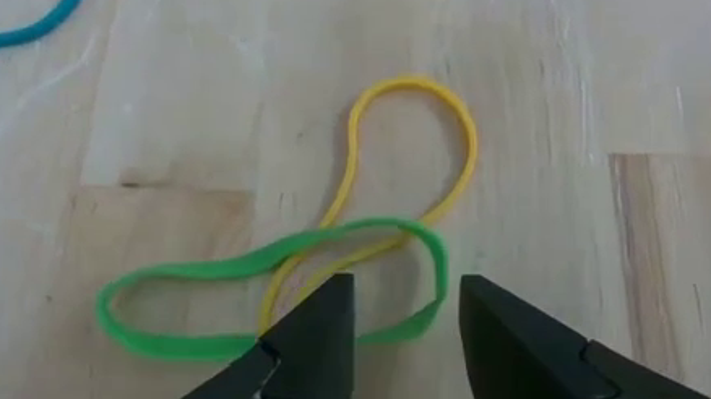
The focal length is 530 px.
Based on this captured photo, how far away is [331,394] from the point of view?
0.231 feet

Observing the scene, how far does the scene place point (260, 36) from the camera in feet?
0.469

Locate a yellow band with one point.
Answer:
[411, 135]

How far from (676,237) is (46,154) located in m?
0.155

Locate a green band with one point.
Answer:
(265, 305)

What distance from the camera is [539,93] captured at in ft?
0.450

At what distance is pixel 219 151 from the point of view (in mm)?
132

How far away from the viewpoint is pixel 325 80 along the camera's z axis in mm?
139

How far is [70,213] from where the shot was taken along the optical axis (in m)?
0.127

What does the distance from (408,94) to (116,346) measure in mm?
91

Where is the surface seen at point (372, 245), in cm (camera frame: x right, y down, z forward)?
(0.4, 1.1, 12.4)

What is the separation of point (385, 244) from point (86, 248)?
7.0 cm

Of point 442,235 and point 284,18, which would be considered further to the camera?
point 284,18

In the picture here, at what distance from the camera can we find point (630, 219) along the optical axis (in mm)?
126

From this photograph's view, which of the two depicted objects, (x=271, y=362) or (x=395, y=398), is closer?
(x=271, y=362)

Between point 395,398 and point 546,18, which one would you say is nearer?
point 395,398

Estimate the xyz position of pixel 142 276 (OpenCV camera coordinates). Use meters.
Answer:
(-0.049, 0.018, 0.122)

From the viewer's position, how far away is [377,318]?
0.118 m

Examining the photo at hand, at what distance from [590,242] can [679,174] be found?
0.031 m
